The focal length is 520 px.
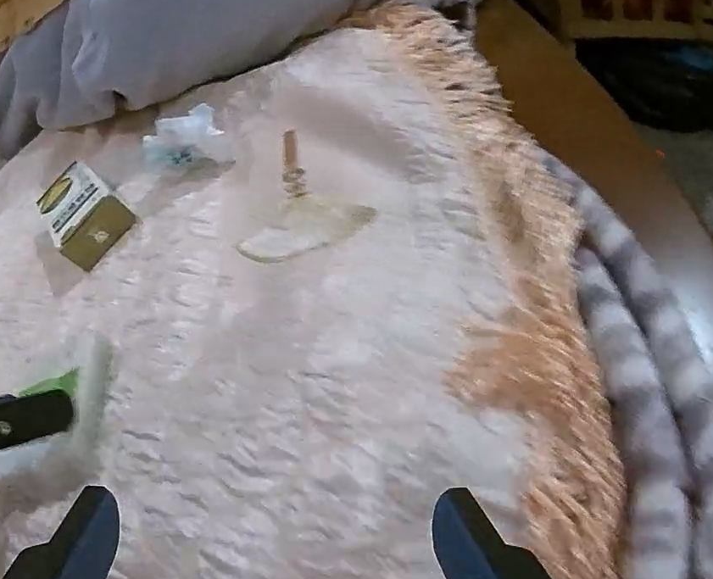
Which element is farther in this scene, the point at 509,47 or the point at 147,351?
the point at 509,47

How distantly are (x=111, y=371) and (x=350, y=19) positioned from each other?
0.296m

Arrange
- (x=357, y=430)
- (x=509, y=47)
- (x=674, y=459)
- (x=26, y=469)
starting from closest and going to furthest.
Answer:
(x=674, y=459) < (x=357, y=430) < (x=26, y=469) < (x=509, y=47)

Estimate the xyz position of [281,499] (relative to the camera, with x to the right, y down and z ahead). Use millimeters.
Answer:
(-22, 64, 150)

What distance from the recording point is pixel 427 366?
171 mm

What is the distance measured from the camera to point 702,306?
16.9 centimetres

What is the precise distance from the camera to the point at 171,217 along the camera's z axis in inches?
11.62

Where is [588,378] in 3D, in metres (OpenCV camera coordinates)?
(0.069, 0.024, 0.142)

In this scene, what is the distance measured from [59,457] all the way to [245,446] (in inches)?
3.70

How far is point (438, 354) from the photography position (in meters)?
0.172

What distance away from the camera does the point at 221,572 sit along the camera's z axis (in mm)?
137

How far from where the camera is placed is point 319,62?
1.023ft

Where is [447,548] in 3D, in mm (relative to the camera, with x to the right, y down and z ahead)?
(22, 55, 103)

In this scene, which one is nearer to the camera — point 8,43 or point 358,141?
point 358,141

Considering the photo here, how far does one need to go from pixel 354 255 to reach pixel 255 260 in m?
0.052

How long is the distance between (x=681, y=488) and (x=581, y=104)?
8.79 inches

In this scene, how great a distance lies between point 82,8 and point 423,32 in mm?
272

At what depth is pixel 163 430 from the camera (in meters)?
0.185

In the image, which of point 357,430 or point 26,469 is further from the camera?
point 26,469

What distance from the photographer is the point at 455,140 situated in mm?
237

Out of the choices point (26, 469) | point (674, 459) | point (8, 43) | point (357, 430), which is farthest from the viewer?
point (8, 43)

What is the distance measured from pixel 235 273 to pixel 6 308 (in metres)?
0.206

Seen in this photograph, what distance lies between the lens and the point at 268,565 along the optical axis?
137 mm
